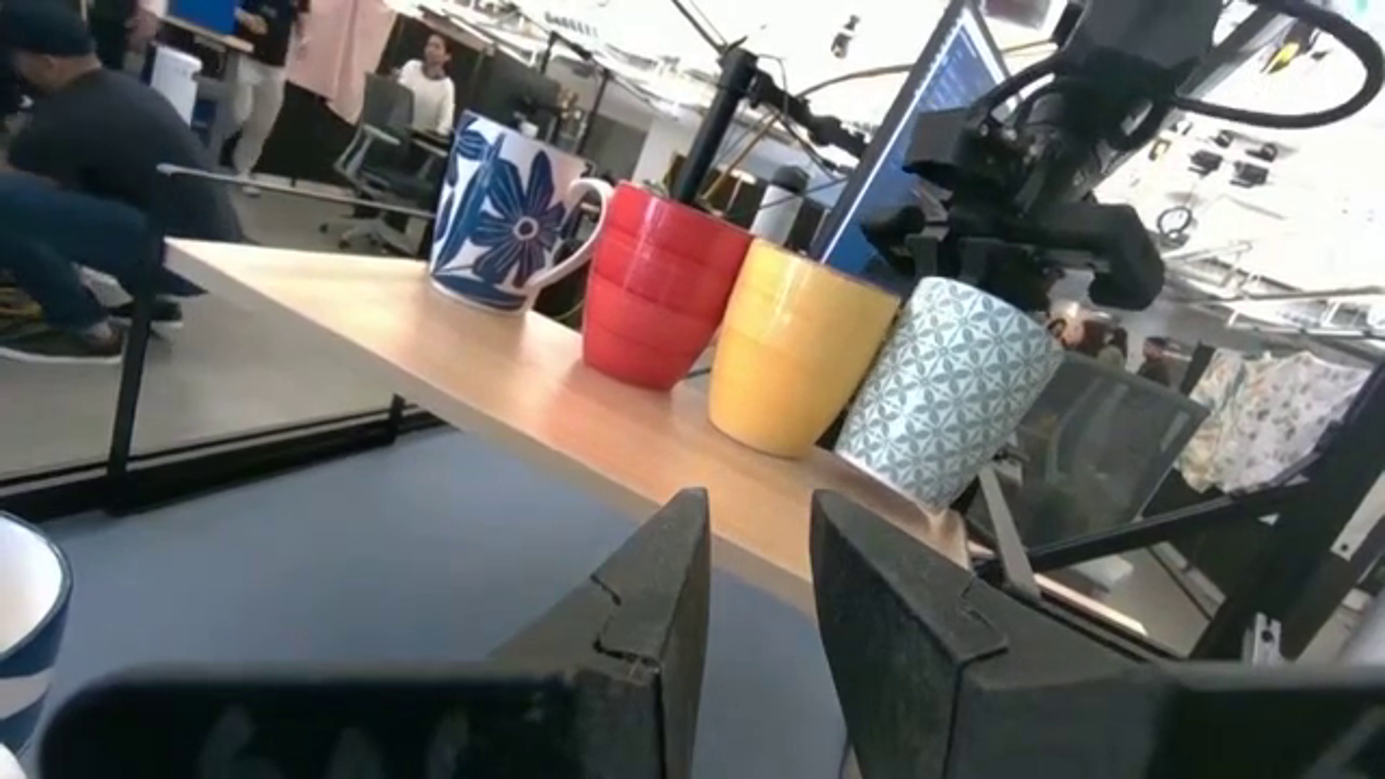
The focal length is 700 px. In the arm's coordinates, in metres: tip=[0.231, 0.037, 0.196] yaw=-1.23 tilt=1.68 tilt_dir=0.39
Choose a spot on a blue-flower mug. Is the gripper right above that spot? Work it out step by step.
Blue-flower mug: at (503, 210)
Going straight down, the gripper lands: below the image
Offset right in the image: about -0.142 m
Offset up in the image: about 0.329 m
Image right, in the arm's axes = (cos(yaw), sin(yaw)) = (cos(-1.23), sin(-1.23)) = (0.334, -0.942)
Image up, in the arm's axes = (-sin(yaw), cos(yaw)) = (0.942, 0.334)
Move = offset right * image right + offset up * image up = -0.142 * (0.334, -0.942) + 0.329 * (0.942, 0.334) = (0.262, 0.244) m
New position = tip + move = (0.231, 0.037) + (0.262, 0.244) = (0.493, 0.281) m
Distance to move = sqrt(0.262^2 + 0.244^2) = 0.358 m
Lined up (within 0.02 m)? 0.358 >= 0.02, so no
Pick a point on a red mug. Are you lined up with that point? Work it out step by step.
Red mug: at (658, 282)
Going straight down, the gripper lands: below the image
Offset right in the image: about -0.038 m
Offset up in the image: about 0.285 m
Image right, in the arm's axes = (cos(yaw), sin(yaw)) = (cos(-1.23), sin(-1.23)) = (0.334, -0.942)
Image up, in the arm's axes = (-sin(yaw), cos(yaw)) = (0.942, 0.334)
Move = offset right * image right + offset up * image up = -0.038 * (0.334, -0.942) + 0.285 * (0.942, 0.334) = (0.256, 0.131) m
New position = tip + move = (0.231, 0.037) + (0.256, 0.131) = (0.487, 0.168) m
Distance to move = sqrt(0.256^2 + 0.131^2) = 0.288 m
Lined up (within 0.02 m)? 0.288 >= 0.02, so no
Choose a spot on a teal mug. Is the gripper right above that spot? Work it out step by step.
Teal mug: at (946, 390)
Going straight down, the gripper lands: below the image
Offset right in the image: about 0.109 m
Offset up in the image: about 0.224 m
Image right, in the arm's axes = (cos(yaw), sin(yaw)) = (cos(-1.23), sin(-1.23)) = (0.334, -0.942)
Image up, in the arm's axes = (-sin(yaw), cos(yaw)) = (0.942, 0.334)
Move = offset right * image right + offset up * image up = 0.109 * (0.334, -0.942) + 0.224 * (0.942, 0.334) = (0.247, -0.028) m
New position = tip + move = (0.231, 0.037) + (0.247, -0.028) = (0.478, 0.009) m
Distance to move = sqrt(0.247^2 + (-0.028)^2) = 0.249 m
Lined up (within 0.02 m)? 0.249 >= 0.02, so no
